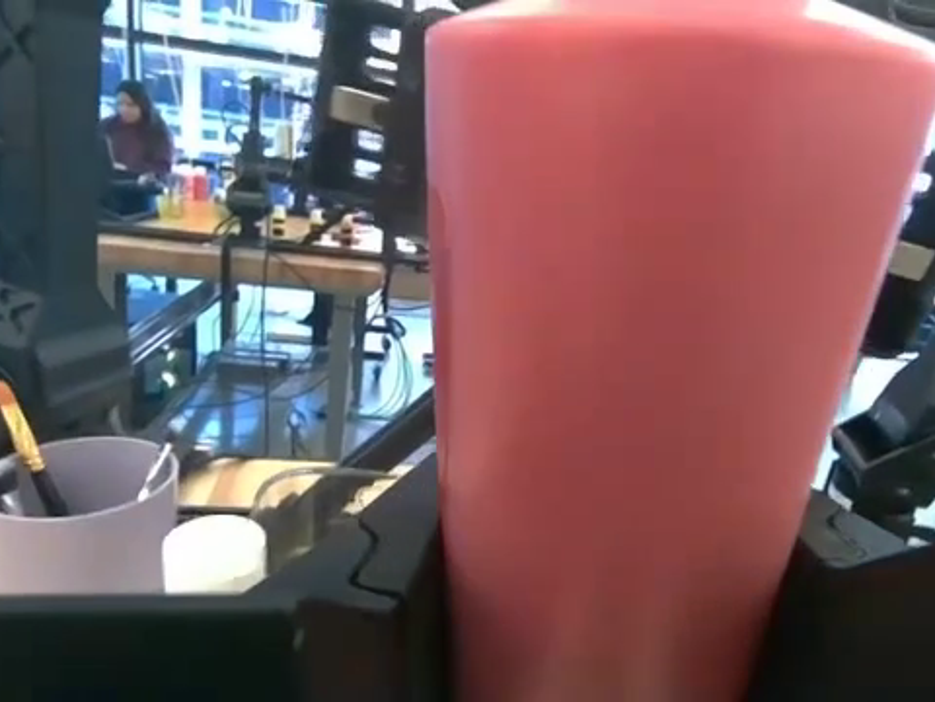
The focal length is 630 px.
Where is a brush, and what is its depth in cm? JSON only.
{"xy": [16, 422], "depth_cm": 30.9}
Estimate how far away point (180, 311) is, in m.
2.256
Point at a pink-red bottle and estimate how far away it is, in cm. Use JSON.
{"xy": [678, 139], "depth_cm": 4.7}
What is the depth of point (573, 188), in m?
0.050
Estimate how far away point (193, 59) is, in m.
3.593
